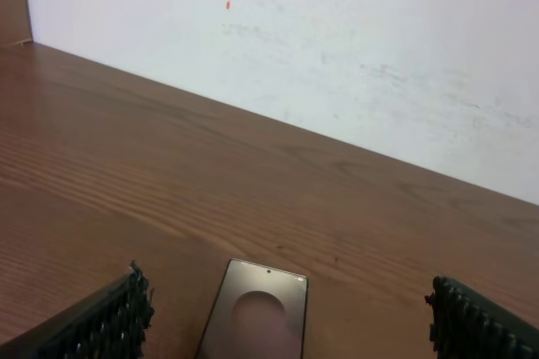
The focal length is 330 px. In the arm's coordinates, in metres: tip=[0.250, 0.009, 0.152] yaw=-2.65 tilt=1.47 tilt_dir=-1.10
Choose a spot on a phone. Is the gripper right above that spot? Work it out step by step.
Phone: at (255, 327)
Going straight down, the gripper lands: below the image
Gap right in the image: about 0.011 m
Gap up in the image: about 0.091 m
Image right, in the arm's axes = (cos(yaw), sin(yaw)) = (cos(-2.65), sin(-2.65)) = (-0.882, -0.472)
Image up, in the arm's axes = (-sin(yaw), cos(yaw)) = (0.472, -0.882)
Move = gap right * image right + gap up * image up = 0.011 * (-0.882, -0.472) + 0.091 * (0.472, -0.882) = (0.033, -0.085) m
Goal = tip + move = (0.250, 0.009) + (0.033, -0.085) = (0.283, -0.076) m
Distance to move = sqrt(0.033^2 + (-0.085)^2) = 0.091 m
Lined up (within 0.02 m)? 0.091 >= 0.02, so no
